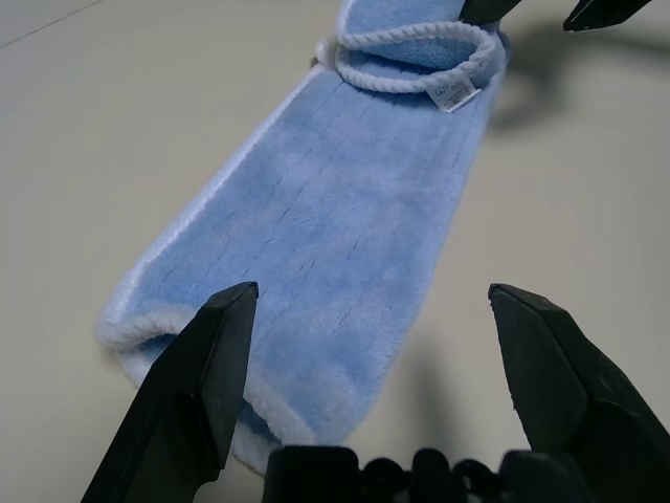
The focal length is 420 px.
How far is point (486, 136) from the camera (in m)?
0.269
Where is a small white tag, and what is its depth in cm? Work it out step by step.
Pixel: (450, 96)
Edges: (435, 104), (468, 79)
Apparent size = √((468 - 435)² + (104 - 79)²) = 41 px
Actual size ≈ 2.1 cm
Distance from the camera = focal length · actual size / apparent size = 420 · 2.1 / 41 = 21.5 cm
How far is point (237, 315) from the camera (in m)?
0.104
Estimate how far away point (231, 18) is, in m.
0.357
